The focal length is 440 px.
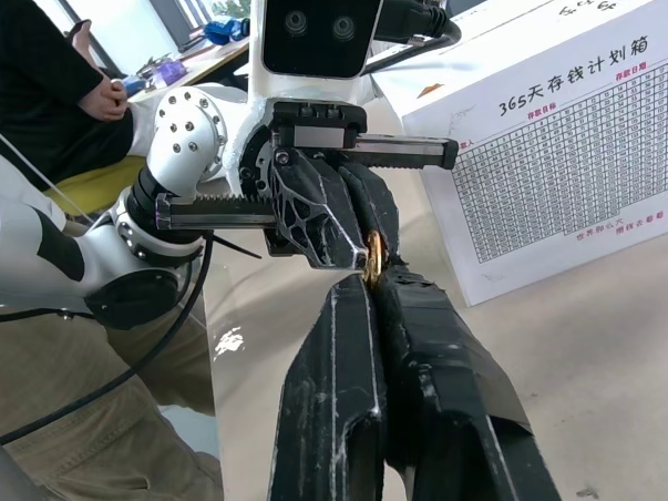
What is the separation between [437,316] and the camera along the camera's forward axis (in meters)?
0.072

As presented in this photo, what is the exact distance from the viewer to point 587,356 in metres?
0.231

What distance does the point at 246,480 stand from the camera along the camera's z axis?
0.258 m

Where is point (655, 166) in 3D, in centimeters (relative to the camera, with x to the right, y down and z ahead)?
(17.4, -4.5, 23.8)

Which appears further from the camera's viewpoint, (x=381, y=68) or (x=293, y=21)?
(x=381, y=68)

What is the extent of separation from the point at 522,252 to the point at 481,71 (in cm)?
10.9

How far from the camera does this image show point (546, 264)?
0.270 metres

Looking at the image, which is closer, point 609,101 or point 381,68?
point 609,101

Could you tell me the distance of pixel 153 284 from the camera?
0.308 m

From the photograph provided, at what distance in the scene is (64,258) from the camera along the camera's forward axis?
27.7 centimetres

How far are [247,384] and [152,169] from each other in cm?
16.3

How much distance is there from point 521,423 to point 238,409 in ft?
0.895

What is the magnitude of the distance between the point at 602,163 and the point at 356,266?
0.644 feet

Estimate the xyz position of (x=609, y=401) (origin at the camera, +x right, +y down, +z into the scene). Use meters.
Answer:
(0.133, 0.073, 0.209)

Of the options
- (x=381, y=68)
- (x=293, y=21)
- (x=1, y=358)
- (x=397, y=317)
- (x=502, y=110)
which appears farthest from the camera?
(x=1, y=358)

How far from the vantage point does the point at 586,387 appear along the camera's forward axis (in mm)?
219

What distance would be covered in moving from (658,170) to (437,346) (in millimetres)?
245

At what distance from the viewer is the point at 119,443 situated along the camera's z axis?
20.84 inches

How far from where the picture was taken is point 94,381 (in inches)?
19.88

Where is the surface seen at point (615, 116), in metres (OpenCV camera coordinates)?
(0.142, -0.068, 0.222)

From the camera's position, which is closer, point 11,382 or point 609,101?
point 609,101

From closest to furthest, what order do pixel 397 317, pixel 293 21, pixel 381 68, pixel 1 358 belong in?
1. pixel 397 317
2. pixel 293 21
3. pixel 381 68
4. pixel 1 358

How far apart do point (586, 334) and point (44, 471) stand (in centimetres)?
56.9
